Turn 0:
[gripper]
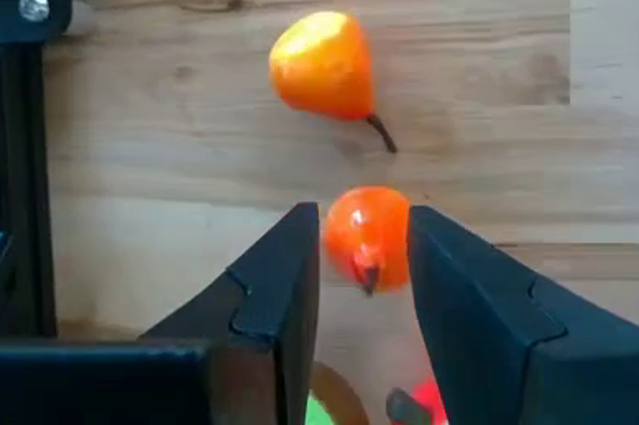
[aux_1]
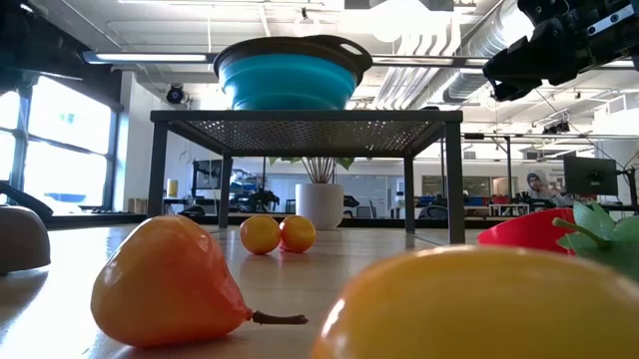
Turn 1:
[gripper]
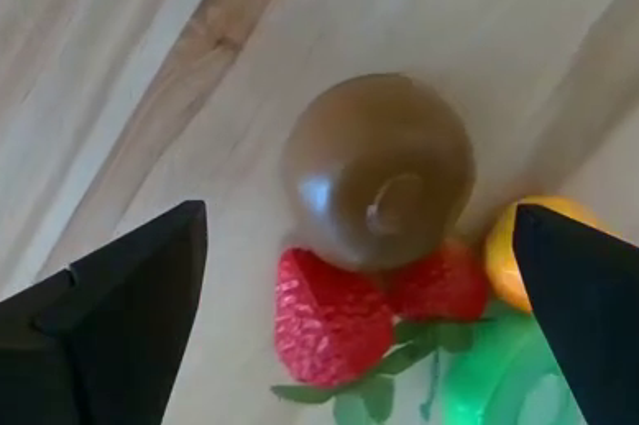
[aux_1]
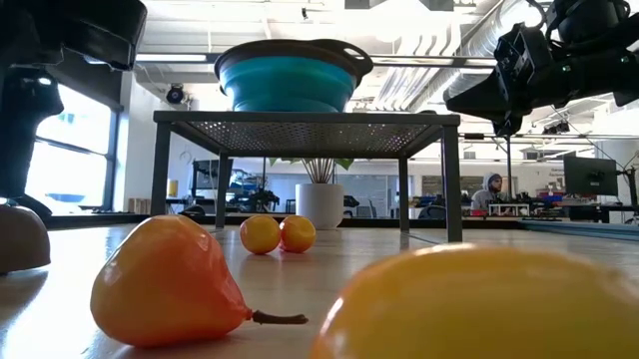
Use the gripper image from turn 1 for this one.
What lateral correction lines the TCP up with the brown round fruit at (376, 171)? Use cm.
Around 0.5 centimetres right.
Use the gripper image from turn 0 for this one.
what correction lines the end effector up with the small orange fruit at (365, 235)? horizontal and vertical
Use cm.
0.6 centimetres right and 2.5 centimetres down in the gripper's own frame.
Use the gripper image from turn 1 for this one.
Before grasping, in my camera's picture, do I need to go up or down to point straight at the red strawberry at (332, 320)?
The answer is down.
